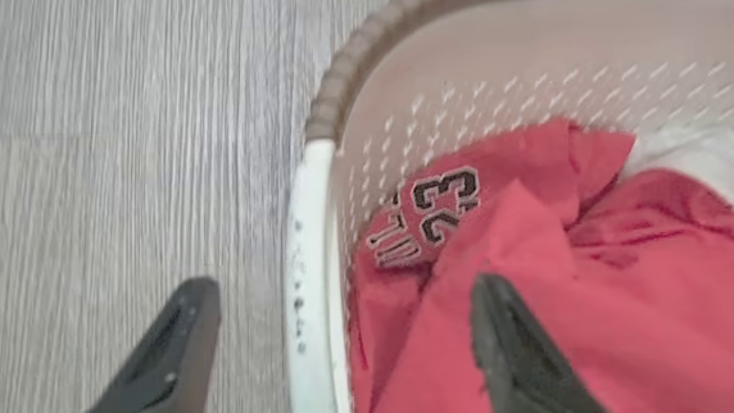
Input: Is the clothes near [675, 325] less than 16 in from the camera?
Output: Yes.
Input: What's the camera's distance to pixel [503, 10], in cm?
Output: 20.8 cm.
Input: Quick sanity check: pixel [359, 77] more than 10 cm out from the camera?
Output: Yes.
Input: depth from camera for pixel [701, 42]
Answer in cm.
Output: 24.3 cm.
